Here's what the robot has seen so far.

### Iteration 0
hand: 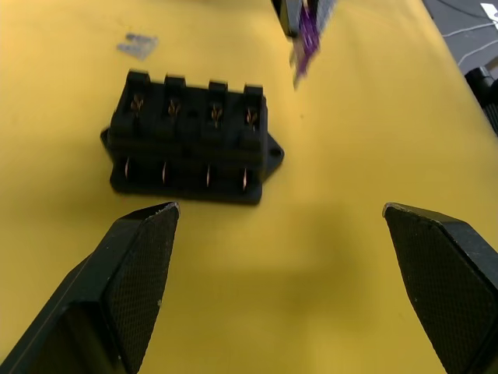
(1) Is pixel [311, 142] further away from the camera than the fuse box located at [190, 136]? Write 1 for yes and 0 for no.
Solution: 1

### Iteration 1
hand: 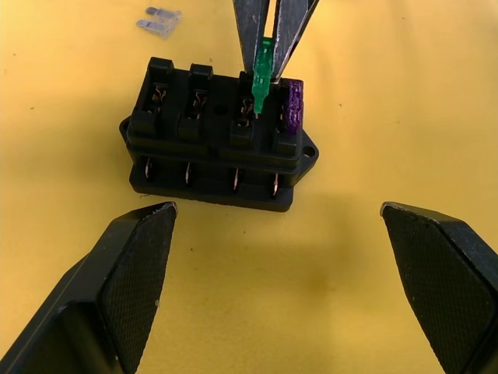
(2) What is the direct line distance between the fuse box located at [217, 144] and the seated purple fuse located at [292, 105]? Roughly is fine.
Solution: 1 in.
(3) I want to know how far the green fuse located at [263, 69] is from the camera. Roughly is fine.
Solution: 4 in.
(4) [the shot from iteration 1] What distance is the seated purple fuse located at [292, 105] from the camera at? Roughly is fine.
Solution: 4 in.

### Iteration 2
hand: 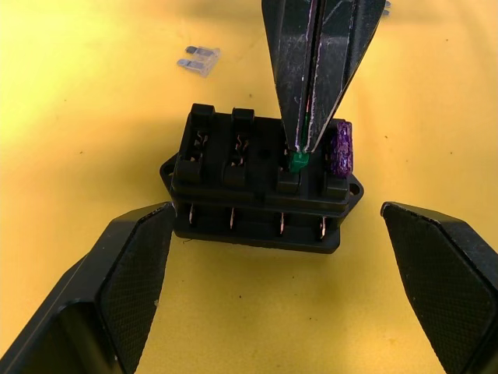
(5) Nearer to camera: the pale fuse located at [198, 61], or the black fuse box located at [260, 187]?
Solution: The black fuse box.
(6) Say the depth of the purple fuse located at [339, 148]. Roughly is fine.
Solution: 4 in.

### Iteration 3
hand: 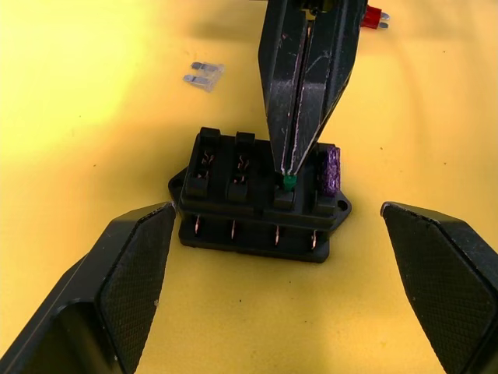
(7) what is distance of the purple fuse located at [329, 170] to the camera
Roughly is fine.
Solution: 4 in.
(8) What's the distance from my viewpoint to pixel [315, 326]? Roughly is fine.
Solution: 5 in.
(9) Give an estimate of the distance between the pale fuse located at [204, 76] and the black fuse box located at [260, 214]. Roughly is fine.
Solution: 4 in.
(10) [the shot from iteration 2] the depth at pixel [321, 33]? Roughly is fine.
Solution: 3 in.
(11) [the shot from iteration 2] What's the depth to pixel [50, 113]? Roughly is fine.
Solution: 6 in.

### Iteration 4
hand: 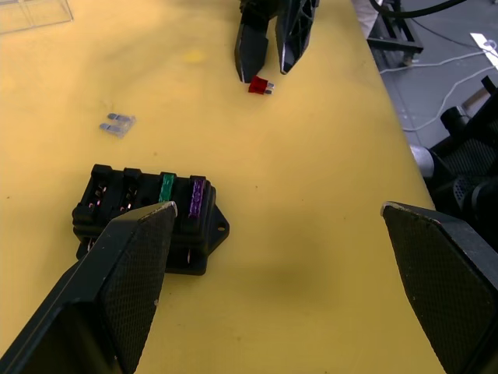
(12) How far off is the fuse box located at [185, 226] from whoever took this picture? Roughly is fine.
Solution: 5 in.
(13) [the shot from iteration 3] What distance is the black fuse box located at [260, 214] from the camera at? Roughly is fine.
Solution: 5 in.
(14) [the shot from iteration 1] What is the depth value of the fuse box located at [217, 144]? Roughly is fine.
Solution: 4 in.
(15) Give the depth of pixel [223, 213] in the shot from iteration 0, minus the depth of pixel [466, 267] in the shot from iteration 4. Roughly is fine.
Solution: 3 in.
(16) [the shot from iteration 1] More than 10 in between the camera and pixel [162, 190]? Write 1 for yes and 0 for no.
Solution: 0
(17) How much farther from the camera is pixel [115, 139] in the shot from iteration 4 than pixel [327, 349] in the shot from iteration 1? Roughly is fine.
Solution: 4 in.
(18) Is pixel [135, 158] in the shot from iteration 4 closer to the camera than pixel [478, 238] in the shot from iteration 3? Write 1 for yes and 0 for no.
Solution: 0
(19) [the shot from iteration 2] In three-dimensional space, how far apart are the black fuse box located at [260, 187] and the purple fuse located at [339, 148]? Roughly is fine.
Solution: 1 in.
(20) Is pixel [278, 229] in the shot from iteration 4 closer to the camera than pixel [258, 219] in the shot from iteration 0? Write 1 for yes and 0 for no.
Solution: 0
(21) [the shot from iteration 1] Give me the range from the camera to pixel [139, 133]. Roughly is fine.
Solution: 4 in.
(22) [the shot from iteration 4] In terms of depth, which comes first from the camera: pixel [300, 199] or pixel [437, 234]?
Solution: Pixel [437, 234].
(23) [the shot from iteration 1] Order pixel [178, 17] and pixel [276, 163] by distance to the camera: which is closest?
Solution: Pixel [276, 163].
